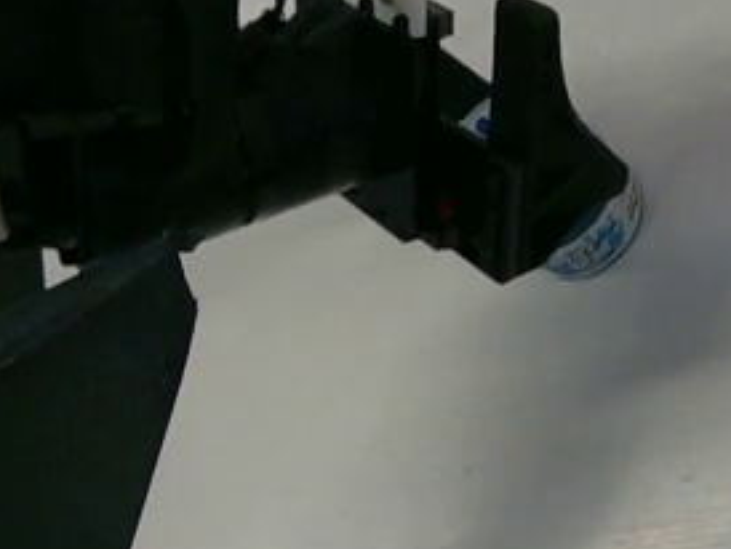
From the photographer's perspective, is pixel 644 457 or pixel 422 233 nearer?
pixel 422 233

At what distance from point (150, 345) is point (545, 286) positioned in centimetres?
35.4

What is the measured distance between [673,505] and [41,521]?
346 mm

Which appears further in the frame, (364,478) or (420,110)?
(364,478)

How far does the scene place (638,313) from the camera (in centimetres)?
45.0

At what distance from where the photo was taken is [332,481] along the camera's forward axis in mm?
510

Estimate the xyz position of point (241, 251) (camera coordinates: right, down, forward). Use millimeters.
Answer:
(-65, -14, 589)

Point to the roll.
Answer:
(598, 235)

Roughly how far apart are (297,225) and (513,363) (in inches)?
6.13

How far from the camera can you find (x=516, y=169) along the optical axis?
34.1cm

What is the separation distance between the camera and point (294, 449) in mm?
528

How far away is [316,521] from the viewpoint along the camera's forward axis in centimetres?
50.9

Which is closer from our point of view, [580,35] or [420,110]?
[420,110]

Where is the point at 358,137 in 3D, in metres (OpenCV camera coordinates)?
(-0.002, -0.045, 0.342)

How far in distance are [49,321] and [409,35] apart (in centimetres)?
23.4

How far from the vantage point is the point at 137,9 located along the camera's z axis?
26.0cm

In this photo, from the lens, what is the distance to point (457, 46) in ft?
1.809

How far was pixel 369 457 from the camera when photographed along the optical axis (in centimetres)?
50.3
